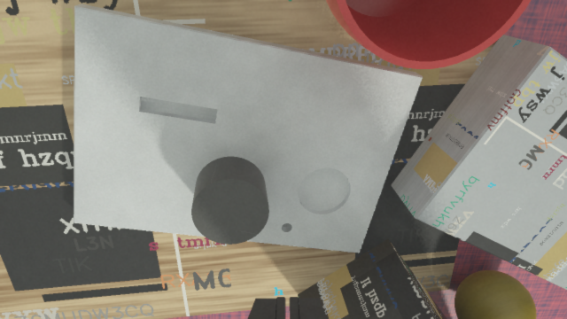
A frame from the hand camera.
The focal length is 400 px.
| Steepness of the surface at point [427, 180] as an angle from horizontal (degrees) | 90 deg |
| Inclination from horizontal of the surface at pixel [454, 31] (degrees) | 85 deg |
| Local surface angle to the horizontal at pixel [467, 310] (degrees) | 78 deg |
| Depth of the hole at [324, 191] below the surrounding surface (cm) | 0.3 cm |
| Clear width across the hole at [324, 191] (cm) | 2.5 cm |
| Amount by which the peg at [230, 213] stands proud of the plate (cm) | 2.1 cm |
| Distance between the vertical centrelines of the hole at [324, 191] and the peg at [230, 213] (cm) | 4.4 cm |
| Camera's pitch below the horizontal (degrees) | 64 deg |
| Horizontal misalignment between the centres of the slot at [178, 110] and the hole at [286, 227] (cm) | 7.6 cm |
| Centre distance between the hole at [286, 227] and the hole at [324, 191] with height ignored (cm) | 2.6 cm |
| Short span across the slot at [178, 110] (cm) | 0.6 cm |
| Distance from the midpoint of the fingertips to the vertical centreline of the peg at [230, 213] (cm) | 1.7 cm |
